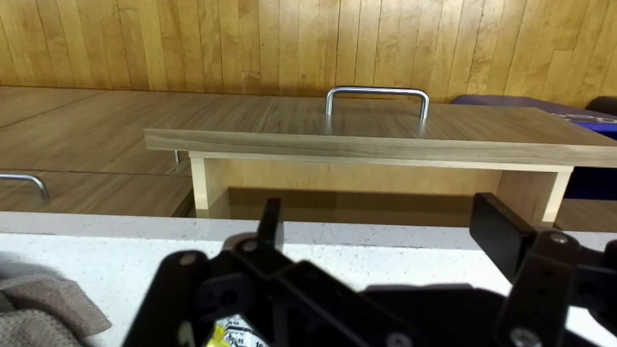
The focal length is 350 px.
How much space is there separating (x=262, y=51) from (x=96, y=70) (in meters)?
0.520

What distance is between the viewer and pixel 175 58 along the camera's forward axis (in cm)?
107.1

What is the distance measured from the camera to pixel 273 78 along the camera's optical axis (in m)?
1.087

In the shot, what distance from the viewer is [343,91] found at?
392 millimetres

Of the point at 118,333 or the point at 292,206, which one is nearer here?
the point at 118,333

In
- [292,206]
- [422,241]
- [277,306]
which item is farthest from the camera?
[292,206]

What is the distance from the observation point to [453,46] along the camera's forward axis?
1040 mm

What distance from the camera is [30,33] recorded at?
1057 mm

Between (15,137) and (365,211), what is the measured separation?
617 millimetres

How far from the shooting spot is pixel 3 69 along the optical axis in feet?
3.609

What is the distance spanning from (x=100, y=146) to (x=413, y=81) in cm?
85.9

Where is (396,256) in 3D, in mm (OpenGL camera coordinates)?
(74, -72, -306)

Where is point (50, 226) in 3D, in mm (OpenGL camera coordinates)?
(-226, -46, -308)

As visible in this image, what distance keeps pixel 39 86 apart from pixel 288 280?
53.78 inches

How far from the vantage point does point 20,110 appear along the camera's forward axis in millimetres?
783

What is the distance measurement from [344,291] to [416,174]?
364 mm

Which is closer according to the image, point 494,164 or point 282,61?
point 494,164

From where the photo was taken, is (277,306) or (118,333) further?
(118,333)

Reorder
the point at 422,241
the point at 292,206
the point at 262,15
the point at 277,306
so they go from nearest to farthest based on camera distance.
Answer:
the point at 277,306, the point at 422,241, the point at 292,206, the point at 262,15

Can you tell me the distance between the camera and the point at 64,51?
3.523 ft

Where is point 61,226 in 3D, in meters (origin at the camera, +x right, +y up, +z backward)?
(-0.218, -0.046, -0.309)

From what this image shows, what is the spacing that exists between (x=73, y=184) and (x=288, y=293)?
0.478 meters

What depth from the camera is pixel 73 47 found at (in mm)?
1069
